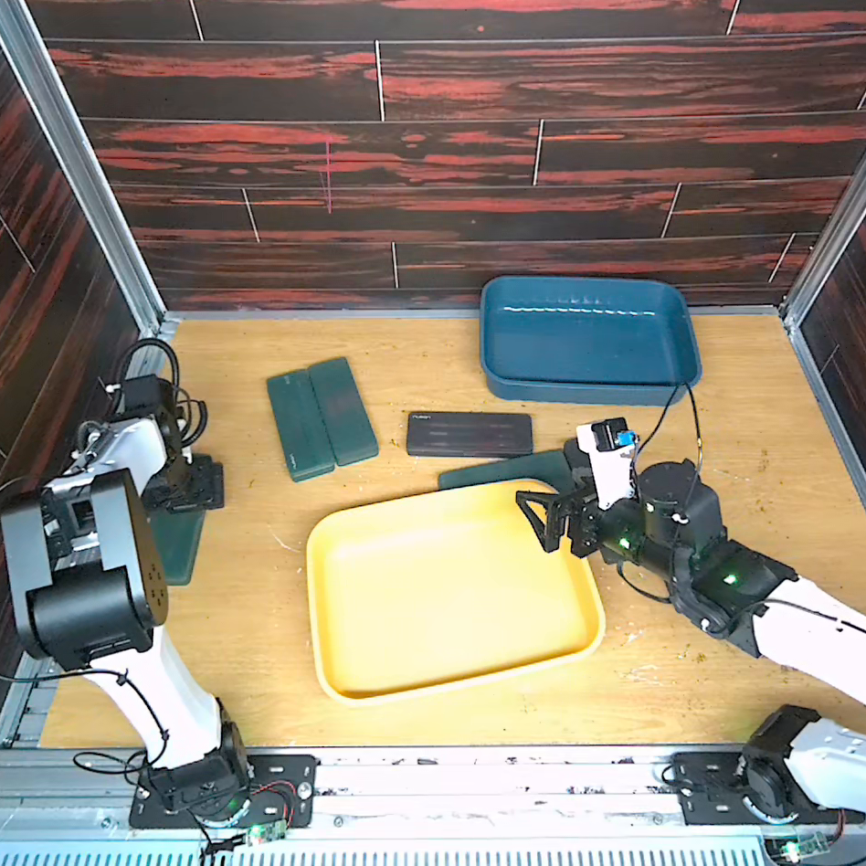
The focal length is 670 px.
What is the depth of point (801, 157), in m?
1.009
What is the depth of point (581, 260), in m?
1.152
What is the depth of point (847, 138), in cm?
99.8
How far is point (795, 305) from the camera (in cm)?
122.7
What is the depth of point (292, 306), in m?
1.258
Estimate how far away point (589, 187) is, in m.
1.041
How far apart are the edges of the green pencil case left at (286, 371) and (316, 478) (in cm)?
19.8
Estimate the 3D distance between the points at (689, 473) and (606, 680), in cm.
35.8
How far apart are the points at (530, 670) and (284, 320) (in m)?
0.741
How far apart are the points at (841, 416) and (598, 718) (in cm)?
68.6
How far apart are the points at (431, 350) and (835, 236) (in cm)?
69.4
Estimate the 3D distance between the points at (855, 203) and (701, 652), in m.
0.728
